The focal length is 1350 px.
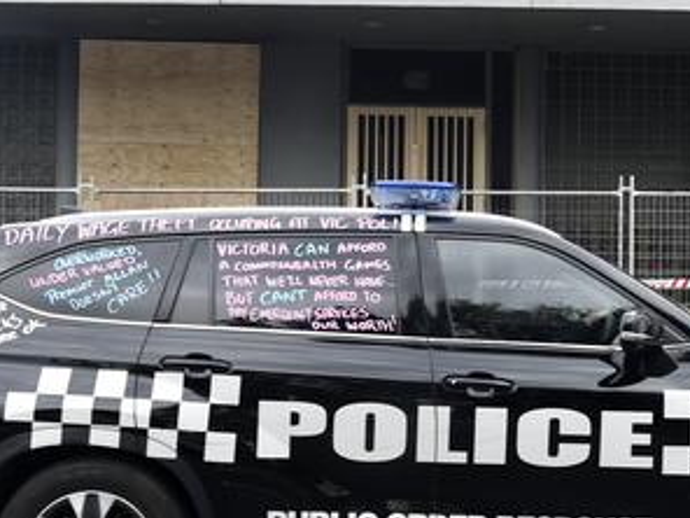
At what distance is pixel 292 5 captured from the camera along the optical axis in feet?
46.6

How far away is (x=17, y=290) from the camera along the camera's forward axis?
570 centimetres

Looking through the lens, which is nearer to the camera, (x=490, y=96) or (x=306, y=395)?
(x=306, y=395)

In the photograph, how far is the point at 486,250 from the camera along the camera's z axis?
18.3 ft

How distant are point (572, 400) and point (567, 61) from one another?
40.8ft

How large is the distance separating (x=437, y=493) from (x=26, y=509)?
1617 millimetres

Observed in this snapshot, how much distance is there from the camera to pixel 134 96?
16.9 m

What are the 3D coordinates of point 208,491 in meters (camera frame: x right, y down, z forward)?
(-0.54, 0.92, 5.40)

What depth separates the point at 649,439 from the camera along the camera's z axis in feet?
17.4

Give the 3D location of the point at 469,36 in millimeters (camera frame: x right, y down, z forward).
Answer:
(1546, -2763, 16623)

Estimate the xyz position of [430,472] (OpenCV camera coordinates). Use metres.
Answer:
(0.34, 0.85, 5.36)

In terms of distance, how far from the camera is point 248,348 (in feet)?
17.9

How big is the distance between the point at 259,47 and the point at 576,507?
12.3m

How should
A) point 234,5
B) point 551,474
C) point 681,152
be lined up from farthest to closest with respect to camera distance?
point 681,152 > point 234,5 > point 551,474

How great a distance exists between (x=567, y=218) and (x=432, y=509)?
1154 centimetres

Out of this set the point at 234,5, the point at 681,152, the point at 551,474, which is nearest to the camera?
the point at 551,474

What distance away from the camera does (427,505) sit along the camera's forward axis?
5362mm

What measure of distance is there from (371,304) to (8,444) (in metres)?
1.53

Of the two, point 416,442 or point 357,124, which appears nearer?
point 416,442

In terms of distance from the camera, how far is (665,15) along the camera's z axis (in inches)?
557

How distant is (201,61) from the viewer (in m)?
16.9

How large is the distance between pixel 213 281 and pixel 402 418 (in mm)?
975
